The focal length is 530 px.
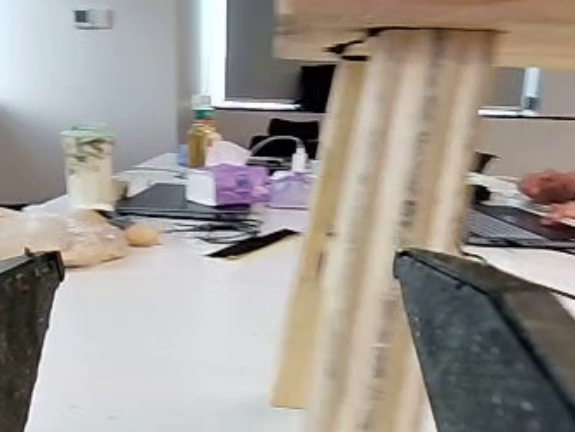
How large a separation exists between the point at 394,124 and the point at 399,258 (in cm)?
4.1

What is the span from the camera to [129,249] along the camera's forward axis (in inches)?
25.94

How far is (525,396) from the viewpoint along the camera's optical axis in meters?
0.064

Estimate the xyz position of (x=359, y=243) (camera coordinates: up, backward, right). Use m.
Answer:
(-0.007, -0.133, 0.017)

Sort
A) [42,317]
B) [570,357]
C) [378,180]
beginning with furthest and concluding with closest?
[378,180]
[42,317]
[570,357]

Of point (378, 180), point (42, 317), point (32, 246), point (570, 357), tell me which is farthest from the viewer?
point (32, 246)

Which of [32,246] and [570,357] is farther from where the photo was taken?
[32,246]

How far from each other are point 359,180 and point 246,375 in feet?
0.862

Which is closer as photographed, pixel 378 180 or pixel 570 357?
pixel 570 357

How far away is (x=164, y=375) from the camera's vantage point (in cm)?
34.9

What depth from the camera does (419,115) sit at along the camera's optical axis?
0.129 metres

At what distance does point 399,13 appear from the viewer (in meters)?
0.118

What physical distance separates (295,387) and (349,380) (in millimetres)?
187

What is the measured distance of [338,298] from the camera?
0.144 meters

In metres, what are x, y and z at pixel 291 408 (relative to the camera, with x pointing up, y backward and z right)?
(-0.119, -0.327, 0.002)

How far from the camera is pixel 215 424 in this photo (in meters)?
0.300

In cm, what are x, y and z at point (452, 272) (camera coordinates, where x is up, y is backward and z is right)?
(-0.9, -8.4, 2.4)

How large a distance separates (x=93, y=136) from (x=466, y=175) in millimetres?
784

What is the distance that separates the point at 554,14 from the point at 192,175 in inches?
32.57

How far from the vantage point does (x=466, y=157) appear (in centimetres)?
13.0

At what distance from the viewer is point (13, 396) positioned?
7.5cm

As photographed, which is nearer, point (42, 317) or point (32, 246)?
point (42, 317)

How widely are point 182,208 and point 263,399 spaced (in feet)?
1.961
